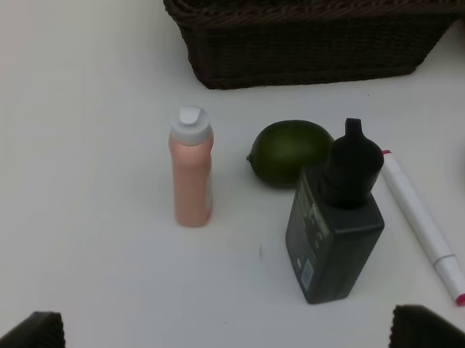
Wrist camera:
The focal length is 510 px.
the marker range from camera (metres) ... 0.408
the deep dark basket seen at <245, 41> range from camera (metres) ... 0.481
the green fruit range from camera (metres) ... 0.431
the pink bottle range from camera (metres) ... 0.351
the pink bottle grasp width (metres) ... 0.028
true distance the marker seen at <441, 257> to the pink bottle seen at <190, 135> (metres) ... 0.225
